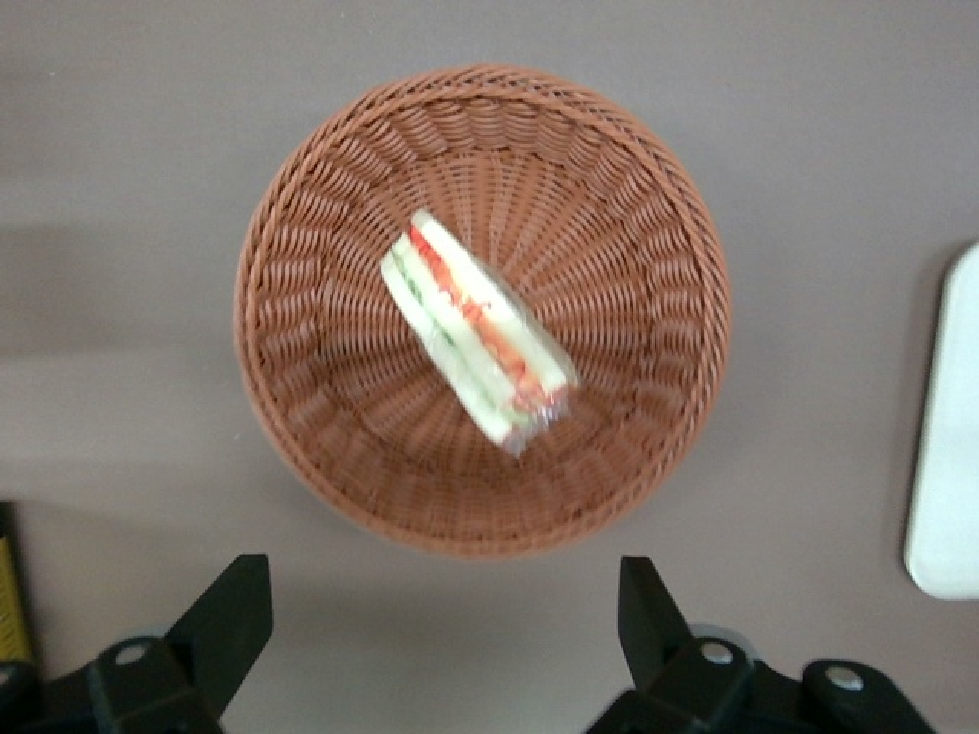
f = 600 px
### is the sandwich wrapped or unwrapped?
It's wrapped in clear plastic.

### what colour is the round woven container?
It's a reddish brown.

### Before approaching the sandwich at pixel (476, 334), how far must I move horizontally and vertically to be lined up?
0.4 cm to the right and 4.9 cm up

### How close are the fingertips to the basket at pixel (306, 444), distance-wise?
23.7 cm

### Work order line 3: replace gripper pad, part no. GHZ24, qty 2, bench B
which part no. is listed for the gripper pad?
The part number listed is GHZ24.

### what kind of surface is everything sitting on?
Everything is on a plain, smooth grey surface.

